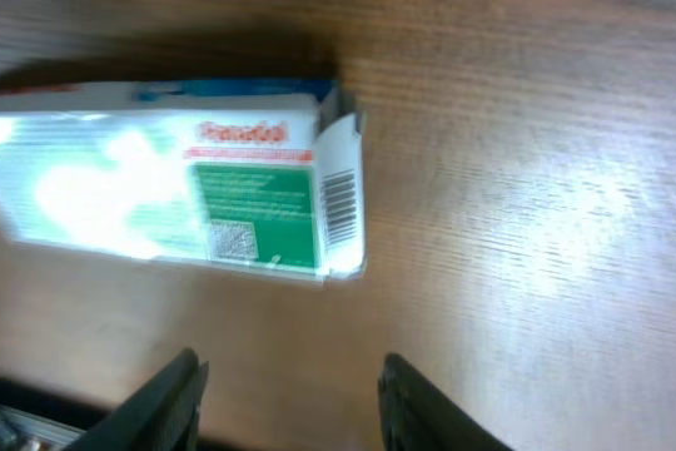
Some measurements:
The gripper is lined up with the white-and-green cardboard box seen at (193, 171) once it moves 0.023 metres to the left and 0.042 metres up.
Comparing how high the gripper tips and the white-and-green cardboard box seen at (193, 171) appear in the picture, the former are lower.
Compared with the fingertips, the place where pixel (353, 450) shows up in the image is lower.
